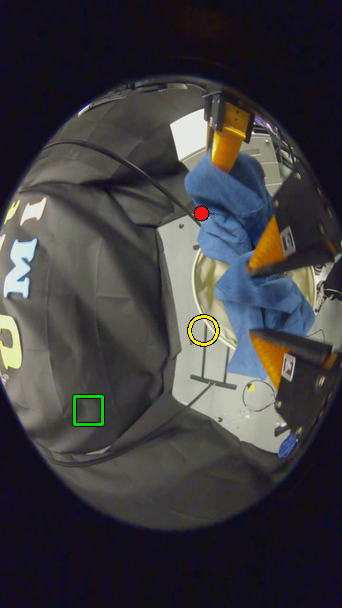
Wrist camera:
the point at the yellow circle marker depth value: 37.5 inches
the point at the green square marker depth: 20.5 inches
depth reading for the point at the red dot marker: 39.9 inches
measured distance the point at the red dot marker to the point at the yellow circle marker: 34.6 inches
